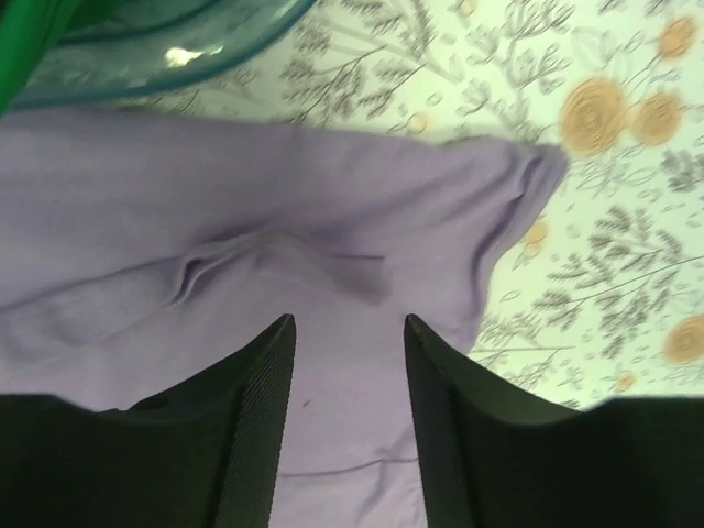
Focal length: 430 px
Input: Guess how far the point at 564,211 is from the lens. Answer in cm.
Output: 24.0
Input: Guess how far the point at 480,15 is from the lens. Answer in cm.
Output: 19.6
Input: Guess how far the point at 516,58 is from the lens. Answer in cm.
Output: 20.6
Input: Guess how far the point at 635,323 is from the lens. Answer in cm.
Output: 28.0
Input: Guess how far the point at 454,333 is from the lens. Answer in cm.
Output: 25.4
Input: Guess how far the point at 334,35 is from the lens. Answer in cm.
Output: 18.7
